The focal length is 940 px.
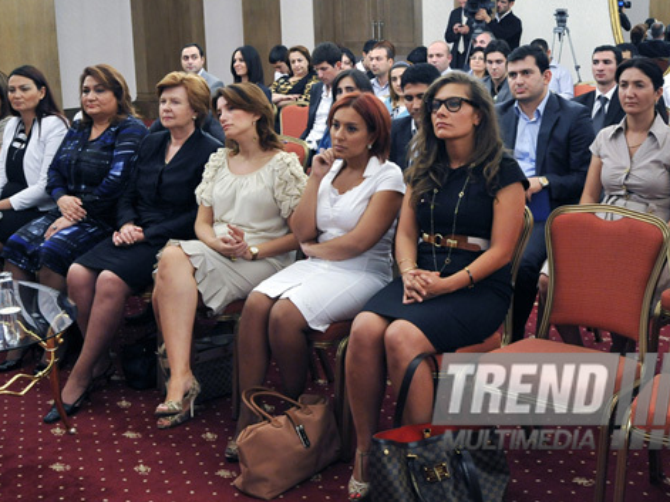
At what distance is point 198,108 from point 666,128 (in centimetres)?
196

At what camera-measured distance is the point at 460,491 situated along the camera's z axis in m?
2.60

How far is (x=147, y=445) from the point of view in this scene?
11.3 feet

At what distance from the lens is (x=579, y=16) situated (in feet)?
31.5

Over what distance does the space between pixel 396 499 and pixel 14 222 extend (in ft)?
9.47

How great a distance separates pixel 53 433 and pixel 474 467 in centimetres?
178

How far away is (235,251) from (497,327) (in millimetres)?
1109

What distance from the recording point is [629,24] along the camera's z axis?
9000 millimetres

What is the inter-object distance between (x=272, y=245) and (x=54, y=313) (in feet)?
2.82

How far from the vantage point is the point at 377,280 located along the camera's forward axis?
11.1ft

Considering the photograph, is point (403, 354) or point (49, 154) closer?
point (403, 354)

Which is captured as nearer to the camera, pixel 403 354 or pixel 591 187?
pixel 403 354

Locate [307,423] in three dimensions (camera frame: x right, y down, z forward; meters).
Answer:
(-0.09, 0.56, 3.07)

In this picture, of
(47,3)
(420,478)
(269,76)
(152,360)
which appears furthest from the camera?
(269,76)

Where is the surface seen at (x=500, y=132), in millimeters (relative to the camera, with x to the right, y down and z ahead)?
(556, -398, 3137)

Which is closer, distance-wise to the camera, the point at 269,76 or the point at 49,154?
the point at 49,154

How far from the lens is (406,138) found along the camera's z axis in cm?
433

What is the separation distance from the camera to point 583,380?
2.73 meters

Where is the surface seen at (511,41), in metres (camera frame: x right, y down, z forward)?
(1.72, -2.03, 9.04)

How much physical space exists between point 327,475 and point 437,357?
593 millimetres

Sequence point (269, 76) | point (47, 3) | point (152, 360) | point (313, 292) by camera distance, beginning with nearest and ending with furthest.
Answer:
point (313, 292)
point (152, 360)
point (47, 3)
point (269, 76)

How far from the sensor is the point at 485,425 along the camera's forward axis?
2819mm

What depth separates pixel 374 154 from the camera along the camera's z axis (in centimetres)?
342
